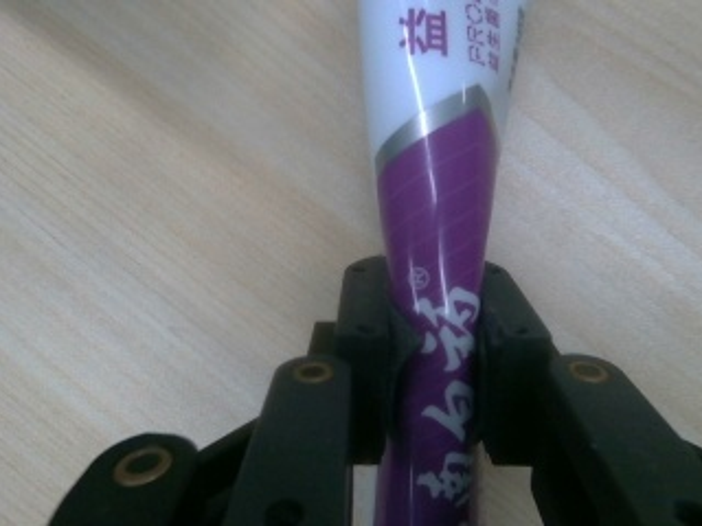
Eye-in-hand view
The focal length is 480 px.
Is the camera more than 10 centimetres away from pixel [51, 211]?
Yep.
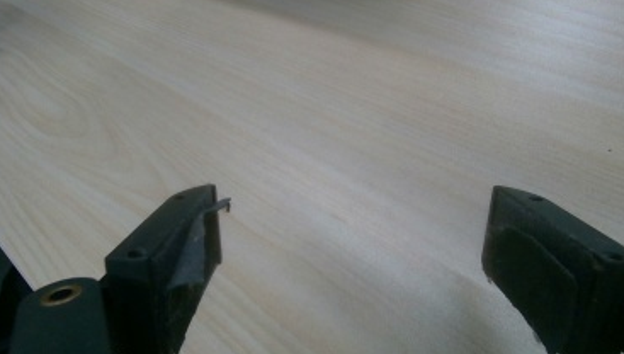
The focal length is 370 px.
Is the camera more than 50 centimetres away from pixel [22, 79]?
Nope.
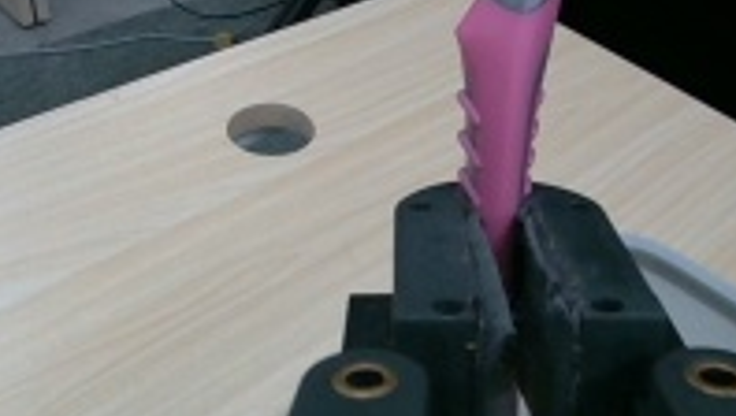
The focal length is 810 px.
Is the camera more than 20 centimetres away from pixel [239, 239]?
Yep.
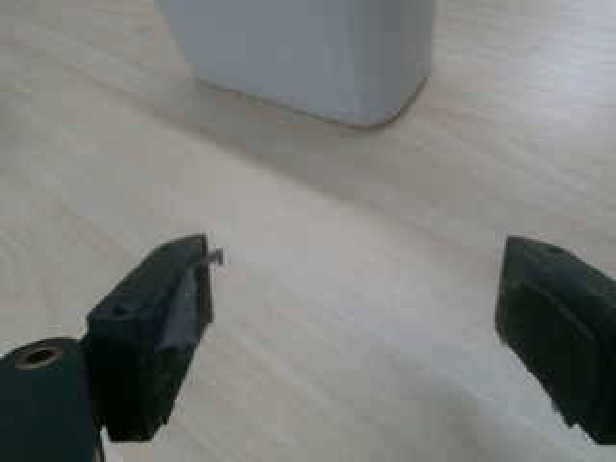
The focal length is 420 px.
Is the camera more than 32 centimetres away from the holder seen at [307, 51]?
Nope.
